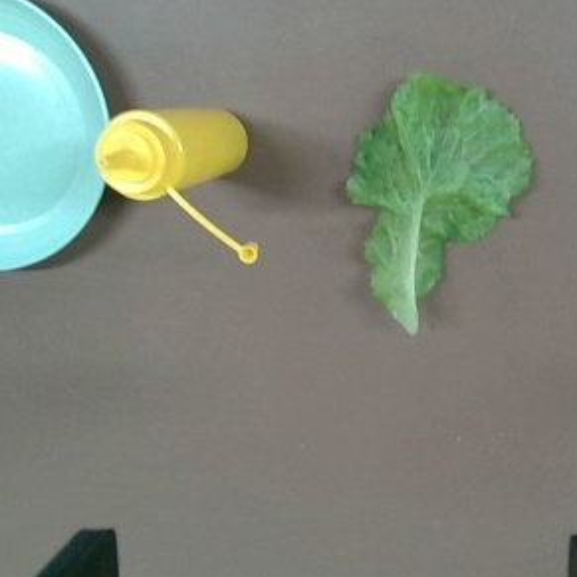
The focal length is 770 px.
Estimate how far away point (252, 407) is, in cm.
59.1
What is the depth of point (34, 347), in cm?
59.1
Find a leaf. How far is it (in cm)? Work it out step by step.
Pixel: (443, 165)
Endpoints: (366, 260), (492, 102)
Span in the image = √((492 − 366)² + (260 − 102)²) = 202 px
True span ≈ 13.8 cm
Depth = focal length × true span ÷ span in the image = 770 × 13.8 ÷ 202 = 52.6 cm
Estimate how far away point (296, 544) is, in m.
0.618
